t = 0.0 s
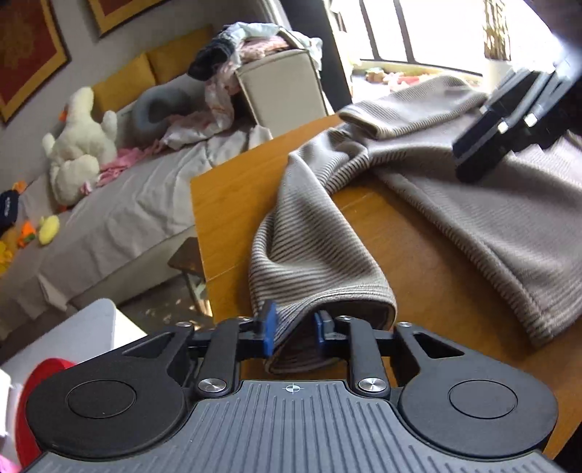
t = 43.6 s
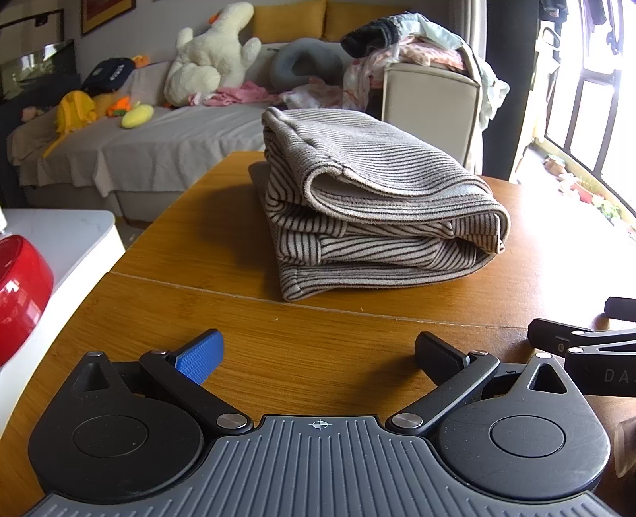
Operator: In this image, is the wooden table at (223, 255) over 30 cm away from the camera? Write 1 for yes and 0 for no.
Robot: 0
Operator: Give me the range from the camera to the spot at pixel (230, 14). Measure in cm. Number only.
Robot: 101.0
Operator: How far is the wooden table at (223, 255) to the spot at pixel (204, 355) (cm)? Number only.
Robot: 10.8
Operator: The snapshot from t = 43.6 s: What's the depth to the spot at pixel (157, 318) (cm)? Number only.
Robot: 16.6
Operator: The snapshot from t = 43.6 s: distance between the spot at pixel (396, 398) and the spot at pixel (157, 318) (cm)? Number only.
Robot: 14.7
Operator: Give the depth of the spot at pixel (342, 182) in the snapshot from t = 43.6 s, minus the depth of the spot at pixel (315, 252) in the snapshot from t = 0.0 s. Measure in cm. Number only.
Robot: -5.0
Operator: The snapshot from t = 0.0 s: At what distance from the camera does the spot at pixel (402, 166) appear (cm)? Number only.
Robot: 25.4
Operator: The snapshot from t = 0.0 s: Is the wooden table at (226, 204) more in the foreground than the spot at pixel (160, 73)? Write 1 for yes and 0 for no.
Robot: 1
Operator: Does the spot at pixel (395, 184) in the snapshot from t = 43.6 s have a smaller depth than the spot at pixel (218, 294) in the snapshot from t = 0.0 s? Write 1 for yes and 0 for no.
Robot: 1
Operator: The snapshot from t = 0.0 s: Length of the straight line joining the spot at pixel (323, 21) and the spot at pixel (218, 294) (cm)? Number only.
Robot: 144.4
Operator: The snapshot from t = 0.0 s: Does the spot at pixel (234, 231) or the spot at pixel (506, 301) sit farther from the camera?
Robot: spot at pixel (234, 231)
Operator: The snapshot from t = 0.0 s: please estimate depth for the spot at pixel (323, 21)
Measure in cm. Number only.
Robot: 105.2
